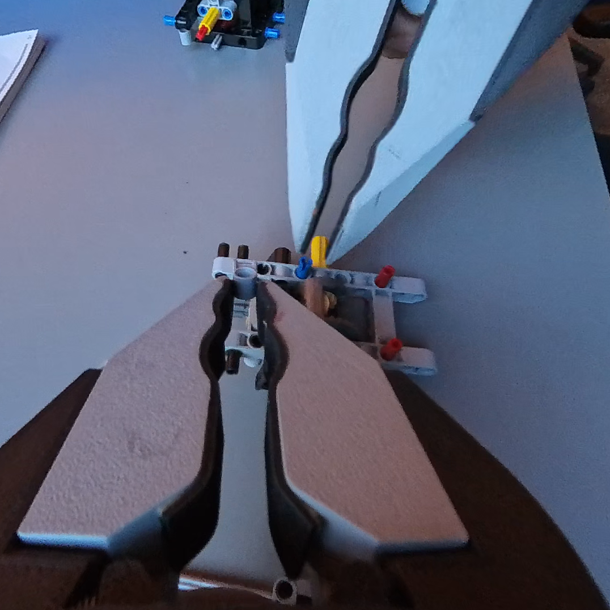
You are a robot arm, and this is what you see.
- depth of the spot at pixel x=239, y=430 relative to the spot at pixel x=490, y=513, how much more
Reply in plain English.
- The spot at pixel x=239, y=430 sits 10.2 cm further back.
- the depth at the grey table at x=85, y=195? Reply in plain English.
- 23.2 cm, roughly.
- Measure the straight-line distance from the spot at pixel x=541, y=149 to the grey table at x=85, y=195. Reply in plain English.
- ~23.4 cm
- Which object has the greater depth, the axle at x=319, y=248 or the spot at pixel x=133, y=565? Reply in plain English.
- The axle at x=319, y=248, I'd say.
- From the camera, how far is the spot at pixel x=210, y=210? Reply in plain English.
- I'd say 22.8 cm.
